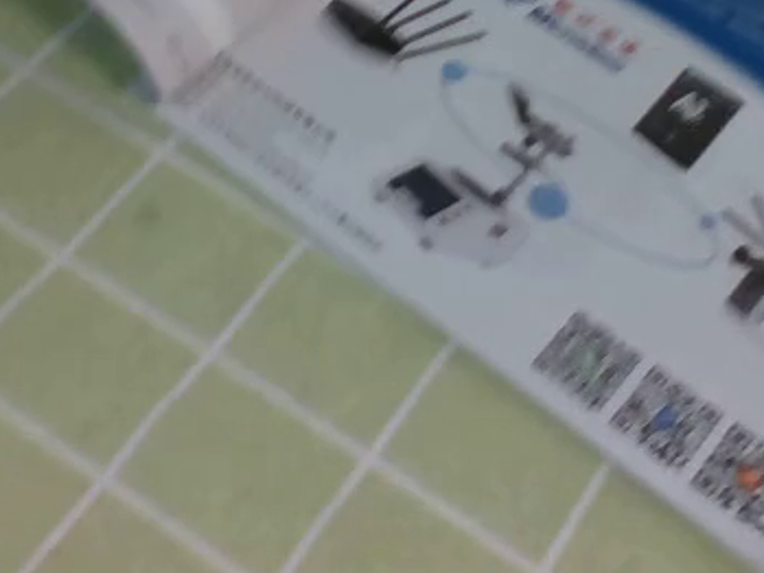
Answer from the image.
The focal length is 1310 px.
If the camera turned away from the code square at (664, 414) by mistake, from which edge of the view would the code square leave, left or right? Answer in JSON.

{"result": "right"}

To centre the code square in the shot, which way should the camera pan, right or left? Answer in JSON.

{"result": "right"}

